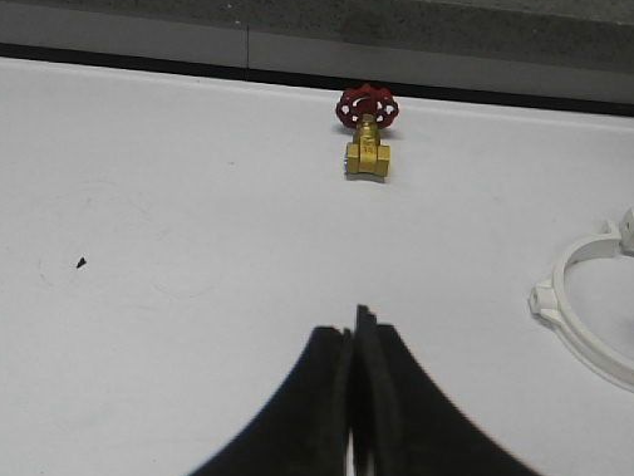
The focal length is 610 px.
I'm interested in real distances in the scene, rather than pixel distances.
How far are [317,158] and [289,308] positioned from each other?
0.15m

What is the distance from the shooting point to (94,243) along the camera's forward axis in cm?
42.3

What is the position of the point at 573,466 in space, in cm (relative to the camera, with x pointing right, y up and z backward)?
(14.1, -12.5, -33.6)

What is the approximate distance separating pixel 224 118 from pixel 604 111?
0.36m

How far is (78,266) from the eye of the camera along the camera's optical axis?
0.41 metres

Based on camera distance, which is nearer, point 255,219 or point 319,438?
point 319,438

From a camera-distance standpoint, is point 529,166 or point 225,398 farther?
point 529,166

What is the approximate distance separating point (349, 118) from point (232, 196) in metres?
0.13

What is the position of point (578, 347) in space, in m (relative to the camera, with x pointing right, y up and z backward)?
(0.165, -0.069, -0.384)

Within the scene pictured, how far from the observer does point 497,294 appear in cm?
41.7

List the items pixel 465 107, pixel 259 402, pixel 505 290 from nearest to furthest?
pixel 259 402
pixel 505 290
pixel 465 107

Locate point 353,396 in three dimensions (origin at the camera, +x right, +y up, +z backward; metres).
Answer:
(0.007, -0.029, -0.112)

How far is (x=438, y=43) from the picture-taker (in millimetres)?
536

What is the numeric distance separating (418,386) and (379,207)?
1.240ft

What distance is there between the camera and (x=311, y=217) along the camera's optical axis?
0.46m

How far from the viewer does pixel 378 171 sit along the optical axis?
0.48m

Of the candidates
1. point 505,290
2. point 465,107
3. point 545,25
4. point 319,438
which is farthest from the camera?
point 465,107

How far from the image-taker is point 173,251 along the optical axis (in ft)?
1.39

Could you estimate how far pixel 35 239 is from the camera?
42.1cm

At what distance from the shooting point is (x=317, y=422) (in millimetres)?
83

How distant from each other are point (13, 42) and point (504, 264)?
1.524 ft

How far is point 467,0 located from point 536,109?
0.13 meters

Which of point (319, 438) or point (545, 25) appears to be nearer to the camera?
point (319, 438)
